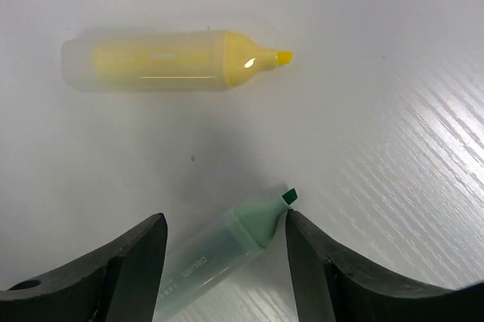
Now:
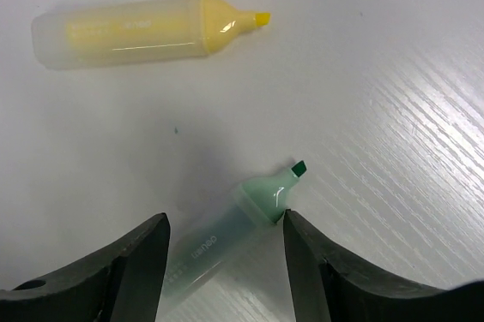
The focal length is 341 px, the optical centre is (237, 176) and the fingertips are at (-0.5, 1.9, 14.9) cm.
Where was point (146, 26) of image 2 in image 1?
[170, 58]
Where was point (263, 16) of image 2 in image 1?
[286, 55]
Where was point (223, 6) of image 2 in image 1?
[246, 43]
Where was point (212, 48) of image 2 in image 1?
[233, 82]
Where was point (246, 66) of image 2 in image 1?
[263, 99]
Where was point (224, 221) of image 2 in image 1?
[215, 242]
